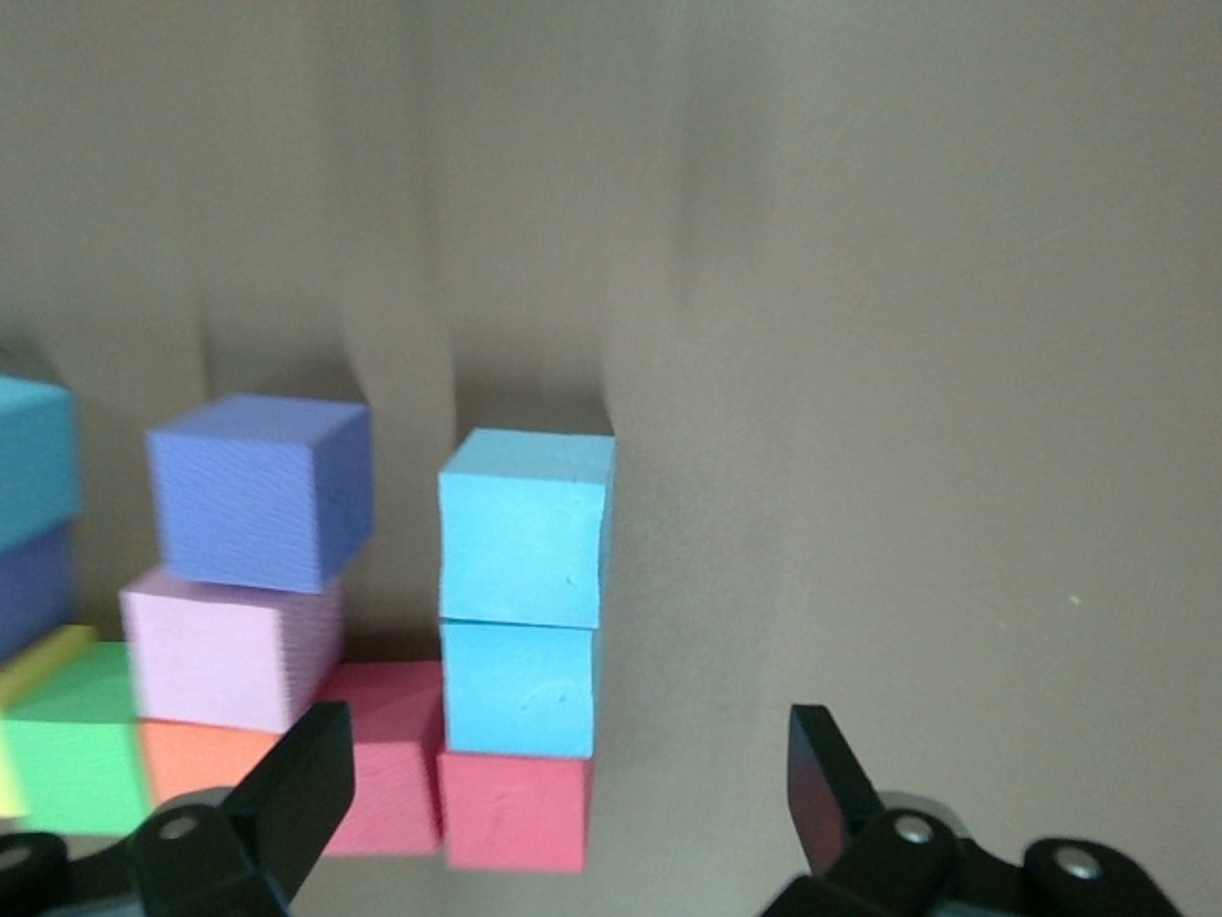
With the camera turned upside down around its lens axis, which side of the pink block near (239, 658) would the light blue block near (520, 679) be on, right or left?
left
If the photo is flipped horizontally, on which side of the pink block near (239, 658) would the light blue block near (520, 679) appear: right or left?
left
